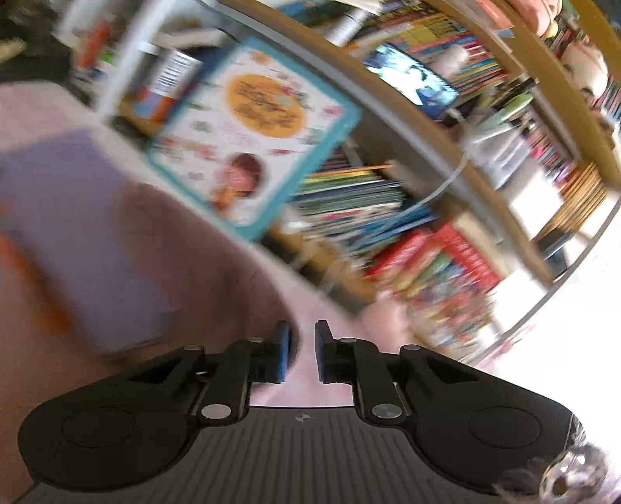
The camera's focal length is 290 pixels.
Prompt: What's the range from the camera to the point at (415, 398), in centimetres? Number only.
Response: 6.2

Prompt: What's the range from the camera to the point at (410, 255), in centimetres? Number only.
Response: 52.3

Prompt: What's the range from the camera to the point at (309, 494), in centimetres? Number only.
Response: 3.5

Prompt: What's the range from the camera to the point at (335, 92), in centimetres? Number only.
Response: 40.4

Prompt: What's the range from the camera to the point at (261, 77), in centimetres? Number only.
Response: 39.4

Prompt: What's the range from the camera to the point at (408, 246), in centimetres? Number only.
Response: 51.4

